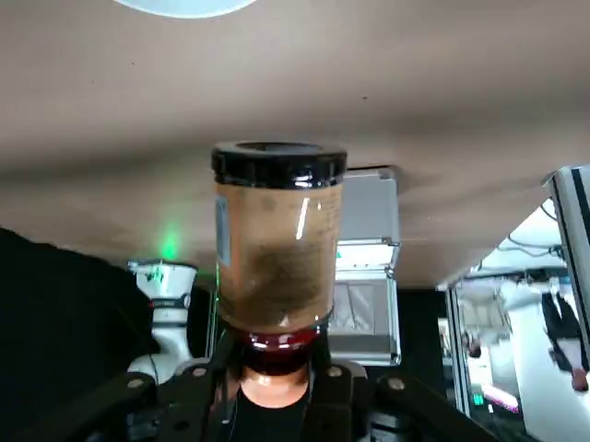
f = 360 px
Query: Need depth of pixel column 539, row 179 from the camera. Answer in a sentence.
Result: That's 21.7 inches.
Query: ok so the iodophor at pixel column 277, row 241 and pixel column 83, row 364, which one is further away from the camera in this shot
Answer in a sentence.
Result: Pixel column 83, row 364, it's more distant.
Query: distance from camera to pixel column 97, row 292? Tell me briefly.
Result: About 42.7 inches from the camera.
Query: Tell me how far into the scene pixel column 41, row 148 sits, measured from the camera. Answer in a sentence.
Result: Its depth is about 19.0 inches.
